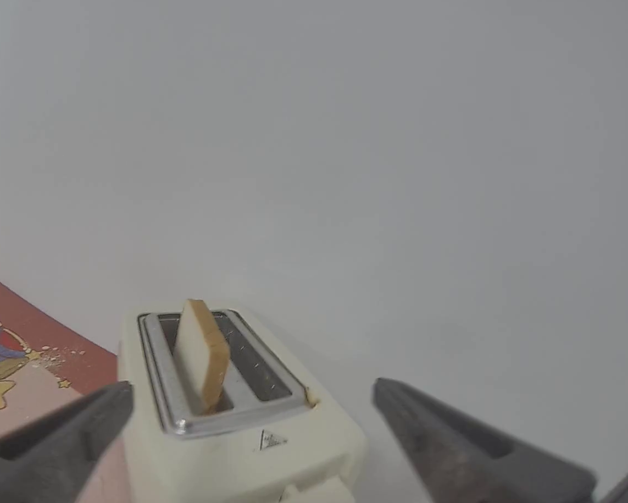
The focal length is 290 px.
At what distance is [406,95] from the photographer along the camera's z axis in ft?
0.772

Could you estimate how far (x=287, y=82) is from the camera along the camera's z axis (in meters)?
0.252

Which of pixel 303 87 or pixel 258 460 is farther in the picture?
pixel 303 87

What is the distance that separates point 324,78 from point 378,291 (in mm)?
202

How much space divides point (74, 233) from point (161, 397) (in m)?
0.344

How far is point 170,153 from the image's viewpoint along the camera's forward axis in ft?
0.932

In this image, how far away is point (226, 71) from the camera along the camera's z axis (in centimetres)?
26.1

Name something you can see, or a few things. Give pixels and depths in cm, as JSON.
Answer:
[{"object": "bread", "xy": [204, 354], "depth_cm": 15.9}]

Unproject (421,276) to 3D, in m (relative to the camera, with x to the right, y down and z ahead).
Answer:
(0.095, 0.022, 0.251)

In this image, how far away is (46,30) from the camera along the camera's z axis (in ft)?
0.994

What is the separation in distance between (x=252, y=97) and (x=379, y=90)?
123 millimetres

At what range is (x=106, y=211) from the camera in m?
0.312

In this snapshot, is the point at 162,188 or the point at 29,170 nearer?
the point at 162,188

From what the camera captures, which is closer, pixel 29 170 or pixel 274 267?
pixel 274 267

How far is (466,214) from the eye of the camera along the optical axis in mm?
238

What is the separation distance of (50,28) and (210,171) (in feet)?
1.654

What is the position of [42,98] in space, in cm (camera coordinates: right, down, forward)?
(-46.7, -27.7, 32.1)

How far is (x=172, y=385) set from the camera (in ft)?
0.503
